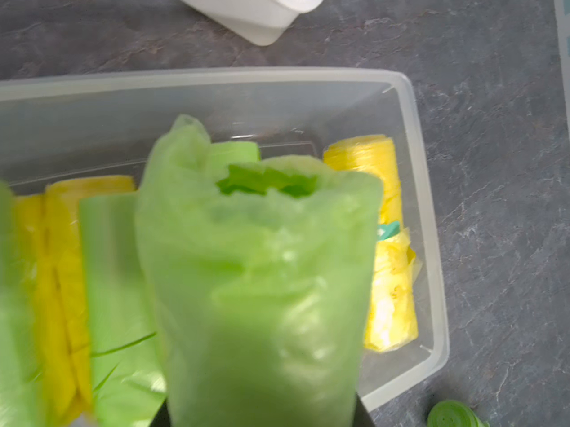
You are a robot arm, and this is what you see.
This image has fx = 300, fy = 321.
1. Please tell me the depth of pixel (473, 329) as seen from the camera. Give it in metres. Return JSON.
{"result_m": 0.372}
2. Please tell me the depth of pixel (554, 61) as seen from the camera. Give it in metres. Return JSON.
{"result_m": 0.449}
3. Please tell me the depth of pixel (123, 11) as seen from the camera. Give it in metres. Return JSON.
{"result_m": 0.215}
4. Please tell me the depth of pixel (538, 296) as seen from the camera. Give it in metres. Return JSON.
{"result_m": 0.427}
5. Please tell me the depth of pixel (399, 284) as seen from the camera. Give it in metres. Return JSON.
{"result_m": 0.210}
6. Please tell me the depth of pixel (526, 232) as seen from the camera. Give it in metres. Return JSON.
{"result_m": 0.417}
